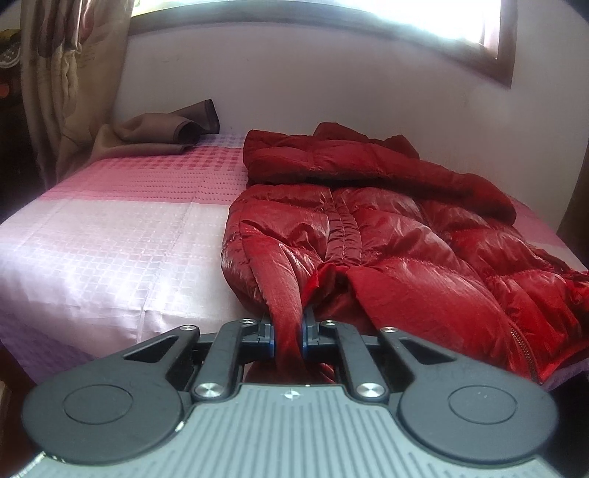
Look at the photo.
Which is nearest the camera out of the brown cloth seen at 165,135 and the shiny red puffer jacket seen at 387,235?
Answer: shiny red puffer jacket
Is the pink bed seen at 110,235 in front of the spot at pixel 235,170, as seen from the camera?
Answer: Yes.
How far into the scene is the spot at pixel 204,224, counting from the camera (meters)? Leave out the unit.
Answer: 0.304
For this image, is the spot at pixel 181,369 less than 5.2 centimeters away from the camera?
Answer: No.
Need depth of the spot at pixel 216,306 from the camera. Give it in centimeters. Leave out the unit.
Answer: 20.9
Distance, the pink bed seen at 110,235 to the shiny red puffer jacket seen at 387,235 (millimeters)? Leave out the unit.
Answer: 296
